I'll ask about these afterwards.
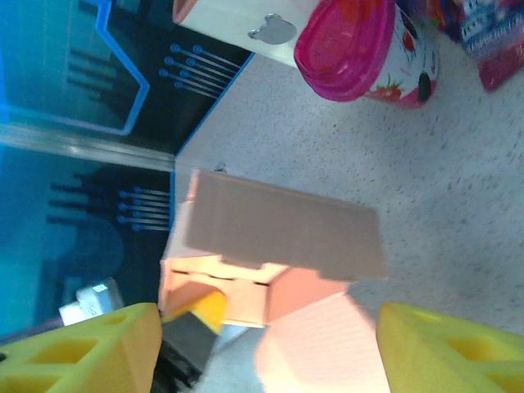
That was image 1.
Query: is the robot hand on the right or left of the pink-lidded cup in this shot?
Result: left
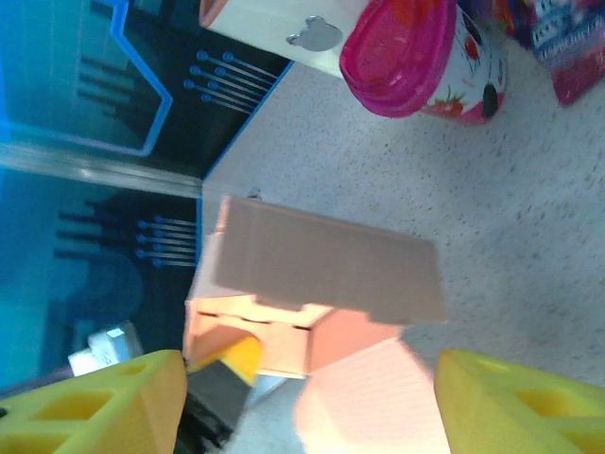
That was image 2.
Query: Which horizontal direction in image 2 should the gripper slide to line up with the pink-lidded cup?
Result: right
